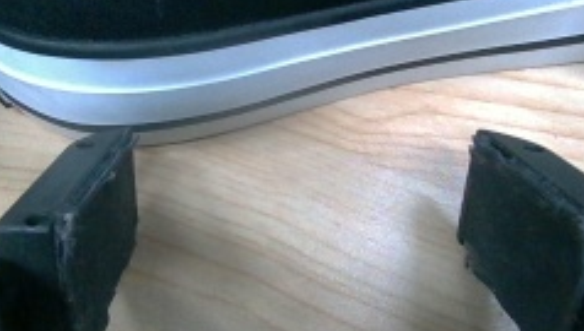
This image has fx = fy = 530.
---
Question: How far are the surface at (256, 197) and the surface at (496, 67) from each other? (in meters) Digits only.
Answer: 0.070

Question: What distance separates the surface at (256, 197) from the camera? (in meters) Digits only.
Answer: 0.138

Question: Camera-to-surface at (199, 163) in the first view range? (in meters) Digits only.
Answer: 0.141

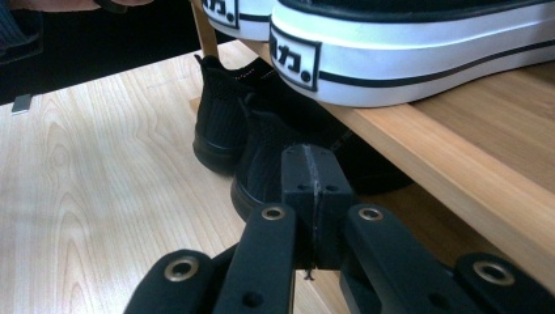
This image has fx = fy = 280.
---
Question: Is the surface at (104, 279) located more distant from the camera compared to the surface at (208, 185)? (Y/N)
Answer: N

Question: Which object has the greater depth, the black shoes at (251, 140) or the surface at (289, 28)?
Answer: black shoes at (251, 140)

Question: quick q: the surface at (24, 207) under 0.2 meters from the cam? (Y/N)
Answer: N

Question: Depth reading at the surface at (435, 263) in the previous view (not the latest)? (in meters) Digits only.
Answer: 0.131

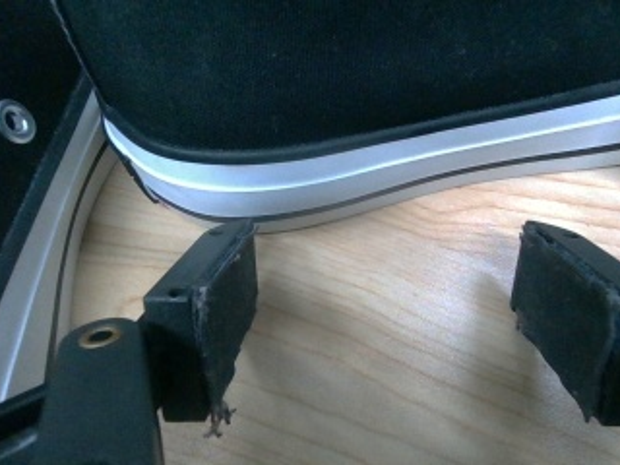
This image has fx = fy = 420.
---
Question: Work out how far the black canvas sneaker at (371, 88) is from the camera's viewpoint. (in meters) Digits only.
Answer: 0.103

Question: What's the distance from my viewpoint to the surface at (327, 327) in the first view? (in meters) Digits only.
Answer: 0.128

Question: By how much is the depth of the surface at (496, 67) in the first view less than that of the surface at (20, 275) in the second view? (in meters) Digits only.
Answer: 0.118

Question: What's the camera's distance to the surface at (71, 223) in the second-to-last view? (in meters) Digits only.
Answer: 0.296

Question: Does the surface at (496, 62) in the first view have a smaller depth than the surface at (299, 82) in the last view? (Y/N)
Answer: N

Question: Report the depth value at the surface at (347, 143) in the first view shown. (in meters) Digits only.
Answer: 0.141

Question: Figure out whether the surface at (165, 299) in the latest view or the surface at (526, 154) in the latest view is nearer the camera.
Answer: surface at (165, 299) in the latest view

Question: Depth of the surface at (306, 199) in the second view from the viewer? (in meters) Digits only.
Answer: 0.083

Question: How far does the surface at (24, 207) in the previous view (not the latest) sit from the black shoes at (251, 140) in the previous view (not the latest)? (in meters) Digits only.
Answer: 0.278

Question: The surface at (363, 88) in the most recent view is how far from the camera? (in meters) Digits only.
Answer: 0.103

